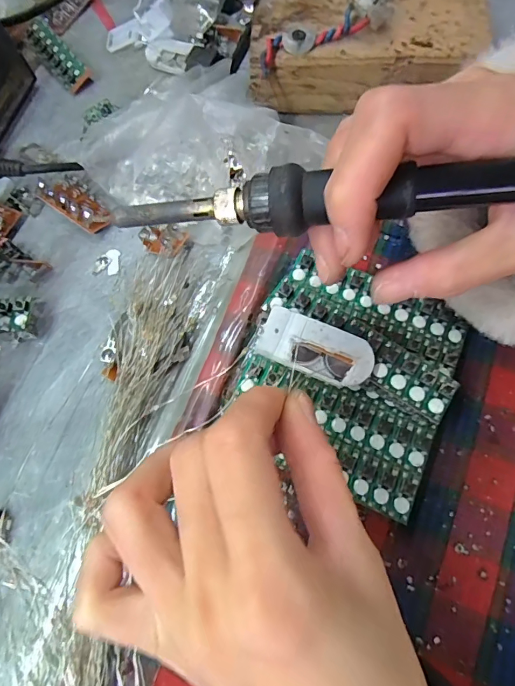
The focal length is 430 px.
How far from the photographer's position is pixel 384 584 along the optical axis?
0.12 meters

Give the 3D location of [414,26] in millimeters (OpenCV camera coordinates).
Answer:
(95, -192, 261)

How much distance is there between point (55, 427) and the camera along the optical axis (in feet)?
0.75

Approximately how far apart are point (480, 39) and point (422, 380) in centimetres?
21.1

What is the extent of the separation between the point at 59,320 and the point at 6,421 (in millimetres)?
61

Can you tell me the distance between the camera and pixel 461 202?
0.432 ft

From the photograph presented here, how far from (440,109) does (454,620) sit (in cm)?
20.2

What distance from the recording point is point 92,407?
0.23m

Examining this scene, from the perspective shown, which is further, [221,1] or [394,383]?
[221,1]

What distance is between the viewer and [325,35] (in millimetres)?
254

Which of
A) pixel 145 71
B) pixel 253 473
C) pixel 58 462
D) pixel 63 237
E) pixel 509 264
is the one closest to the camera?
pixel 253 473

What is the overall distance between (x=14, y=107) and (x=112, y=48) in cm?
8.4

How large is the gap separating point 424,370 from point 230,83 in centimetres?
22.4

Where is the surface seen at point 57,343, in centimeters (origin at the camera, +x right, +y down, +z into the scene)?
(-11.2, 0.0, 24.3)

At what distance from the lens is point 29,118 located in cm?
29.8

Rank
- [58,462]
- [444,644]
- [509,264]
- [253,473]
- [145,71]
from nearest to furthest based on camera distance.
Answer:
1. [253,473]
2. [509,264]
3. [444,644]
4. [58,462]
5. [145,71]

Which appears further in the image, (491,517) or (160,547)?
(491,517)

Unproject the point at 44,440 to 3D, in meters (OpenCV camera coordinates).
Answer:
(-0.111, 0.051, 0.226)

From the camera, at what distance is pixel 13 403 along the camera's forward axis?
234 mm

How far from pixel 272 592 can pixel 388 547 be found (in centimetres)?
12.6

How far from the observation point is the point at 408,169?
13.1 cm

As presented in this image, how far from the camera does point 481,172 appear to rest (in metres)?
0.13

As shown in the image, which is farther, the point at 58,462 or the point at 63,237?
the point at 63,237
